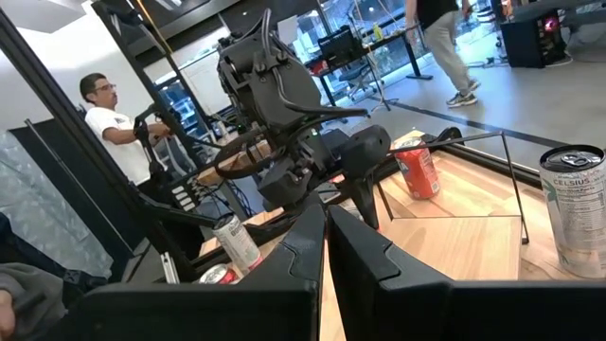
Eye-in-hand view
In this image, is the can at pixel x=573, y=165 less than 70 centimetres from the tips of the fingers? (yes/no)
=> yes
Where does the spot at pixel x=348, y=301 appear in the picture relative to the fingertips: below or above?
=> below
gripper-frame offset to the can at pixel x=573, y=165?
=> 25.9 centimetres right, 4.7 centimetres down and 19.0 centimetres forward
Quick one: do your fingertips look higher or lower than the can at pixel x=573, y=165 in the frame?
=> lower
